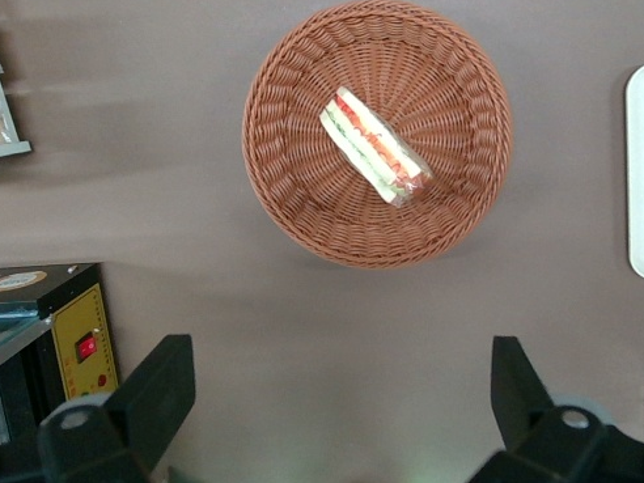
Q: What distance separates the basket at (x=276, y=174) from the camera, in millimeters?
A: 583 mm
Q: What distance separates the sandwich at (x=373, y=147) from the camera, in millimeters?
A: 508 mm
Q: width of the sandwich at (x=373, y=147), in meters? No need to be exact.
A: 0.05 m
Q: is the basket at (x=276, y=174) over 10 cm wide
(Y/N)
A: Y
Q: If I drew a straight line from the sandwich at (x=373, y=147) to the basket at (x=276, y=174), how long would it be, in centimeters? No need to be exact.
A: 14 cm
